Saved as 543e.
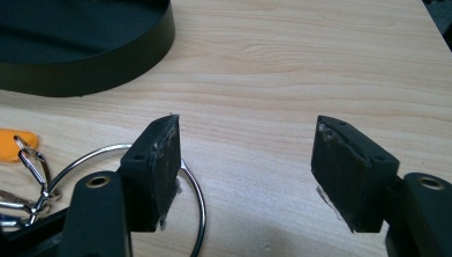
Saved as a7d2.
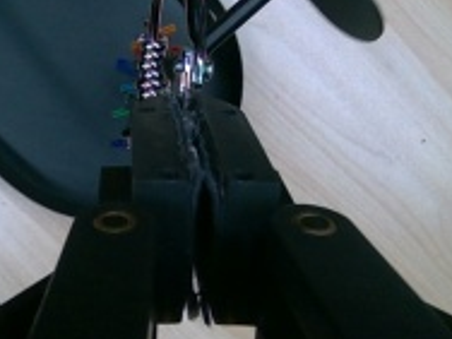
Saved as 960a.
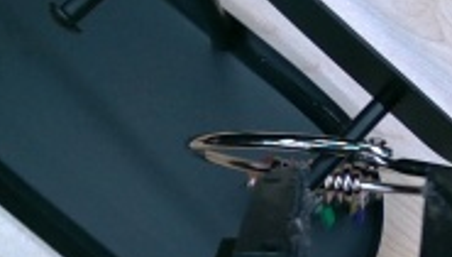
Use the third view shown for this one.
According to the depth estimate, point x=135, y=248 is 12.3 inches from the camera.
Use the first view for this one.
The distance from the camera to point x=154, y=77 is 7.6 inches.
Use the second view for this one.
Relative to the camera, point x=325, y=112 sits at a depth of 13.0 inches.
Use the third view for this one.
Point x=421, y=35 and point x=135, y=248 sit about 8.2 inches from each other.
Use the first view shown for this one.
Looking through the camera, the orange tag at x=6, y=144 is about 5.9 inches away.
